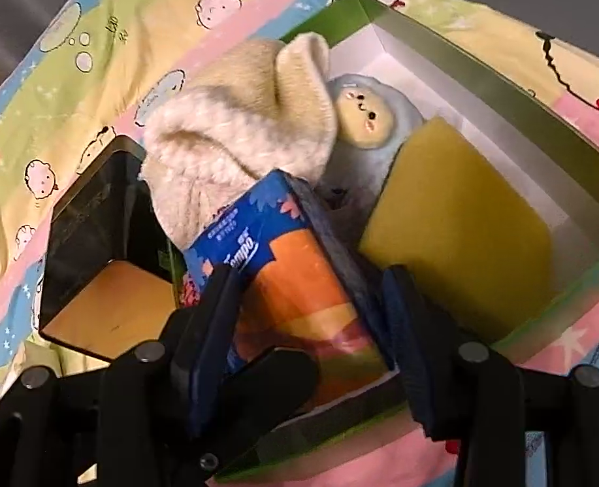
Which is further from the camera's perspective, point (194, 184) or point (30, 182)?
point (30, 182)

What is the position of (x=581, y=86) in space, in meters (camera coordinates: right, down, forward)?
(0.193, -0.098, 0.208)

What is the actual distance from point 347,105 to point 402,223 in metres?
0.061

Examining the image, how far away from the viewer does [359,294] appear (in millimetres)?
114

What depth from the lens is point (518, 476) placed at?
49mm

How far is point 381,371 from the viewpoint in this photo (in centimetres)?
10.7

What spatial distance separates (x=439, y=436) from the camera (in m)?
0.069

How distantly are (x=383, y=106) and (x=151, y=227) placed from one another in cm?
19.0

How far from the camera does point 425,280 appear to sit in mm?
132

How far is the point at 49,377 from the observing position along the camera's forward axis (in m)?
0.070

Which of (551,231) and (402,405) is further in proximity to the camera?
(551,231)

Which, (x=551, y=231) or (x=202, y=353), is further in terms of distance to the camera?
(x=551, y=231)

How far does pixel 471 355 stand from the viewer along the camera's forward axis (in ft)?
0.255

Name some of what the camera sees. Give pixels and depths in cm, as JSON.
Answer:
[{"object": "green box", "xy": [573, 270], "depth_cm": 17.0}]

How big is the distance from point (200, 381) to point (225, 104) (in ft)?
0.405

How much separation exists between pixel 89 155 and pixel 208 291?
582 millimetres

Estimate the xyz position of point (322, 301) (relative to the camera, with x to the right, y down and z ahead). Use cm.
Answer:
(0.6, 1.6, 11.1)

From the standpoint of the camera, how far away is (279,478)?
0.165 meters
